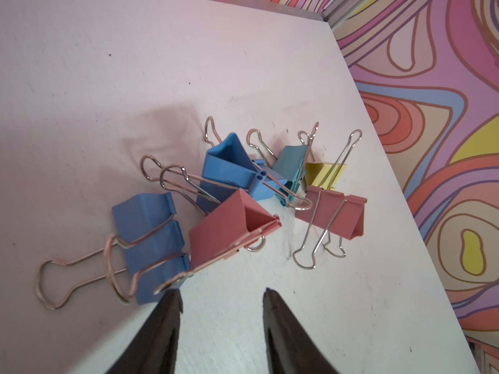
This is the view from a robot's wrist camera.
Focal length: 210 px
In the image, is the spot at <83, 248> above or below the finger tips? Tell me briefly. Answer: In the image, the spot at <83, 248> is above the finger tips.
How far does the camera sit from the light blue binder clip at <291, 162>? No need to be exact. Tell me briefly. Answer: 19 cm or so.
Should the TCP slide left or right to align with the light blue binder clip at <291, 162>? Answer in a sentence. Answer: I'm going with right.
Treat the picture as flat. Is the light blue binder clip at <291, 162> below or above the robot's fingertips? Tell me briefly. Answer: The light blue binder clip at <291, 162> appears above the robot's fingertips in the picture.
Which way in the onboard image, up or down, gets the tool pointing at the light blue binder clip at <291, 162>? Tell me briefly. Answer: In the picture, up.
